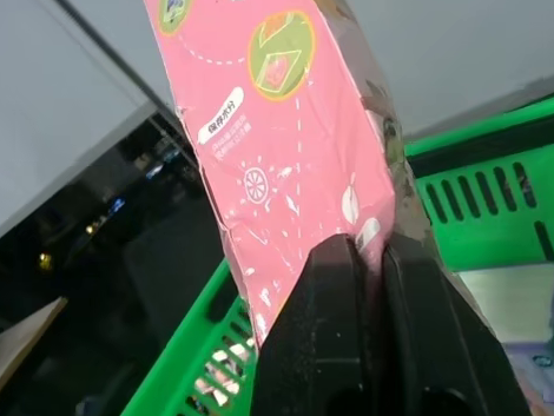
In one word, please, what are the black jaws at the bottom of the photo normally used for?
Gripping

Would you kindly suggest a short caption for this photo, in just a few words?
Black gripper holding a pink package

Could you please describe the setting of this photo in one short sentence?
Green slotted plastic baskets sit near a pale, plain surface, with a dark area off to the left.

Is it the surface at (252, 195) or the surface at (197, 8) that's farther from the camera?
the surface at (197, 8)

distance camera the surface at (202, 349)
15.0 in

